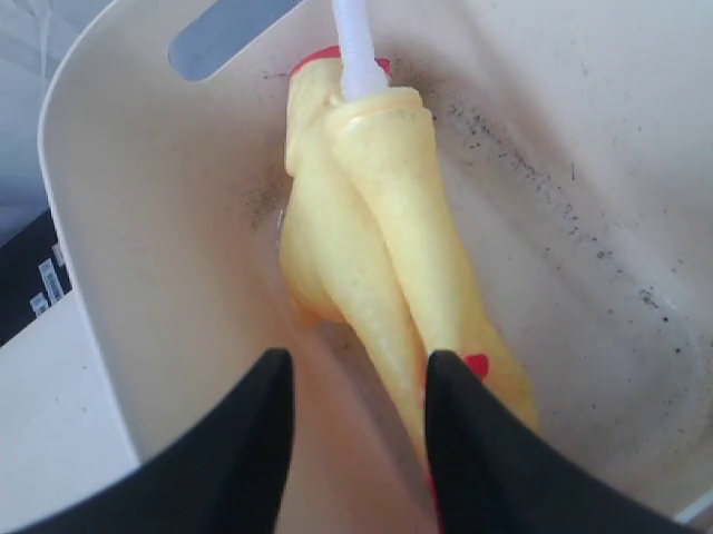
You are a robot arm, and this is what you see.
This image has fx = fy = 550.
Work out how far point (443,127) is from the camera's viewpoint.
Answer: The camera is 31.4 centimetres from point (443,127).
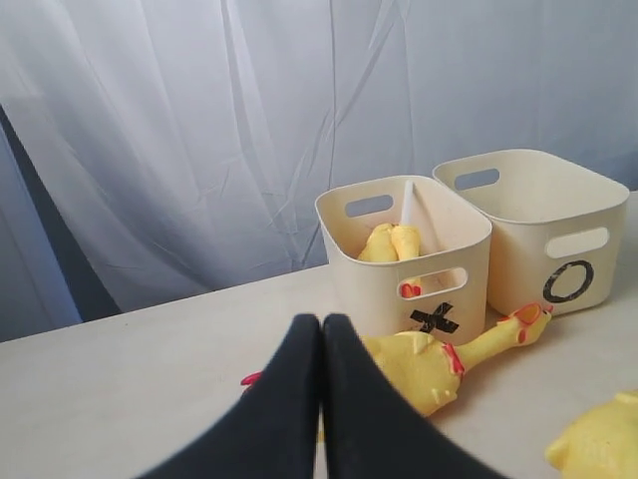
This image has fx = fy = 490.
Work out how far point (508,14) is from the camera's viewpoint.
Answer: The camera is 84.6 centimetres from point (508,14).
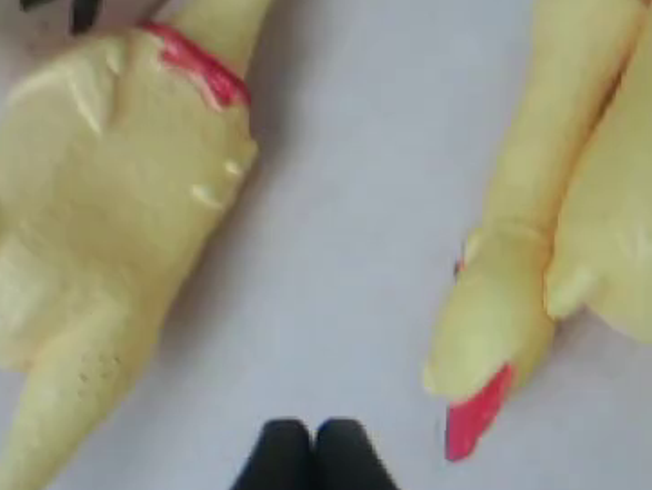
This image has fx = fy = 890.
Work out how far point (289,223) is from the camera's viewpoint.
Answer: The camera is 33.4 centimetres from point (289,223).
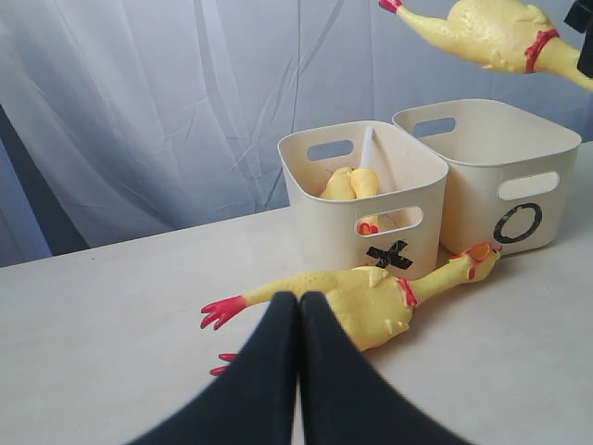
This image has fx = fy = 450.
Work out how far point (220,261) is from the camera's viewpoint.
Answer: The camera is 66.9 centimetres from point (220,261).
